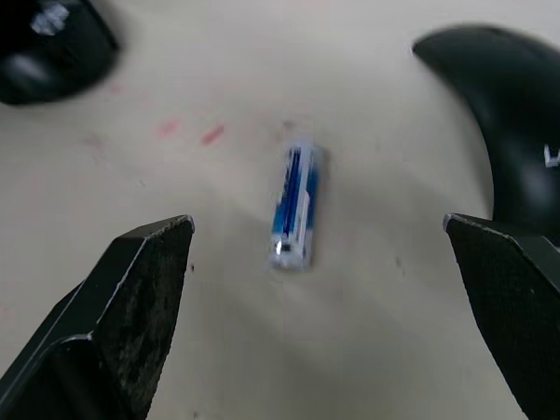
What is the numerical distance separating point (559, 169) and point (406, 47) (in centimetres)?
10.1

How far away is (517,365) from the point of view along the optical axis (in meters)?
0.069

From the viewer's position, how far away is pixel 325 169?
0.149 metres

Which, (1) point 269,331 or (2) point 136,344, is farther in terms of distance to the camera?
(1) point 269,331

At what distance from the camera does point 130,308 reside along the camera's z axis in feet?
0.208

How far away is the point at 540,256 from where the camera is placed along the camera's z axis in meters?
0.066

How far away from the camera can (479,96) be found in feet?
0.469

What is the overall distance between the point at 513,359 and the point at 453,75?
12.6 cm

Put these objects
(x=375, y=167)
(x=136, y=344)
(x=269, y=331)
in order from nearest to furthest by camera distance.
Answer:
(x=136, y=344), (x=269, y=331), (x=375, y=167)

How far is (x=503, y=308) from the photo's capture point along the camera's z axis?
7.3 cm

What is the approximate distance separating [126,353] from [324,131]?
4.80 inches

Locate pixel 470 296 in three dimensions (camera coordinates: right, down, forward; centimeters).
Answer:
(4.6, 2.1, 8.7)

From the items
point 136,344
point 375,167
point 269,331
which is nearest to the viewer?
point 136,344

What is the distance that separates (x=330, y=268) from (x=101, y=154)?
10.8 centimetres

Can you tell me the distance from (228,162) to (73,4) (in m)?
0.100

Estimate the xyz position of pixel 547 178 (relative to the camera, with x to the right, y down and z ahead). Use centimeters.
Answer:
(9.2, -1.1, 12.3)

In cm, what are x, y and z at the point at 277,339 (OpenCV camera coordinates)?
(-0.1, 4.0, 11.4)

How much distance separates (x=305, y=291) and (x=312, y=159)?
0.165 feet

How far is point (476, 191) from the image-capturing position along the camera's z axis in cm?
14.5

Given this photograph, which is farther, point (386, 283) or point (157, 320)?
point (386, 283)

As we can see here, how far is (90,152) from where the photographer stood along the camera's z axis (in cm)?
15.6

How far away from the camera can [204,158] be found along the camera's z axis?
0.153 meters

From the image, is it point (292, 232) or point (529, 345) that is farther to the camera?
point (292, 232)
